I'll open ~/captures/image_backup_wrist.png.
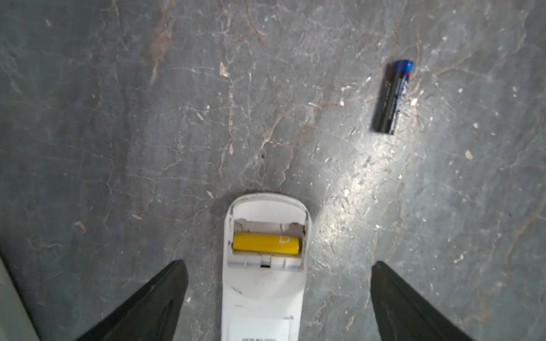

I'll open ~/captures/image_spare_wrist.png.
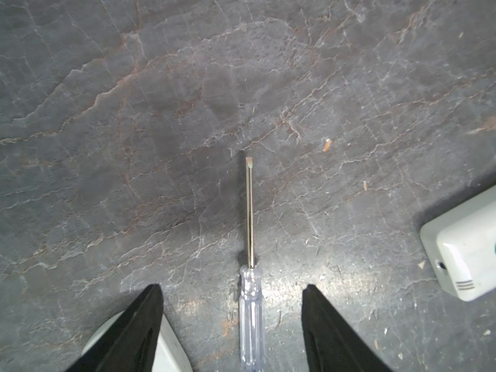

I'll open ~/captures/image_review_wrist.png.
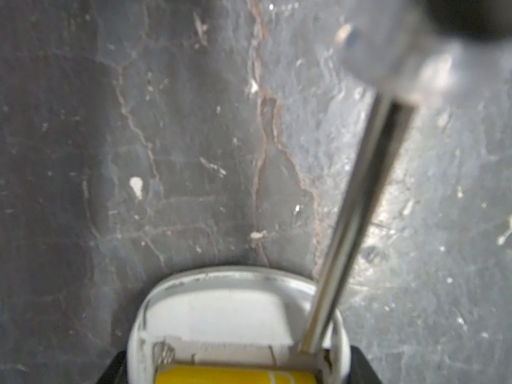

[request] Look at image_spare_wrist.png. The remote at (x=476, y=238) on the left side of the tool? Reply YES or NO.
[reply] NO
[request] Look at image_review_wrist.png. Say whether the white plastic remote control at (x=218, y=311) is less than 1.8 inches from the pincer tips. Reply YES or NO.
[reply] YES
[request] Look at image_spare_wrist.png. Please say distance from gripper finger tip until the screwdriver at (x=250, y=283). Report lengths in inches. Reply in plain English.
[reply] Straight-line range from the fingertips to the screwdriver at (x=250, y=283): 1.9 inches.
